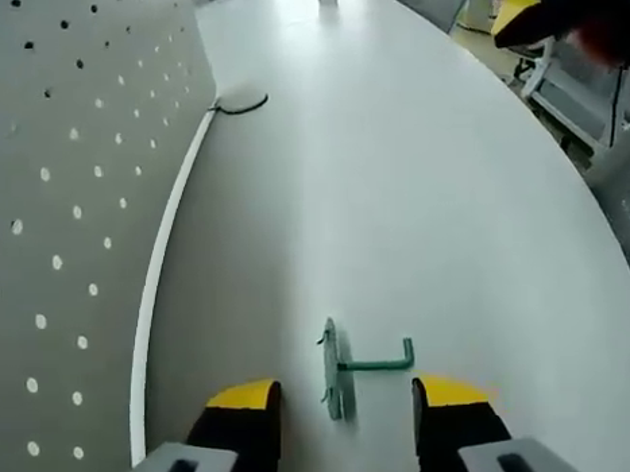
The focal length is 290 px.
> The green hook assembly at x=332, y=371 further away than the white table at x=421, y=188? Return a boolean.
false
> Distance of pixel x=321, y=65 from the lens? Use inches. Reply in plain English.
The range from the camera to pixel x=321, y=65 is 12.1 inches.
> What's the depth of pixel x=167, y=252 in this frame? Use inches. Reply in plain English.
From the viewpoint of this photo, pixel x=167, y=252 is 6.8 inches away.
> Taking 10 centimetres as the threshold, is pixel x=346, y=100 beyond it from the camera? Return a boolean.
true
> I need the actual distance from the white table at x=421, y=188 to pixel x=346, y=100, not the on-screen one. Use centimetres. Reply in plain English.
Taking depth into account, the white table at x=421, y=188 and pixel x=346, y=100 are 12.9 centimetres apart.
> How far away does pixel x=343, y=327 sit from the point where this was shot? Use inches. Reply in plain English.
Looking through the camera, pixel x=343, y=327 is about 5.3 inches away.
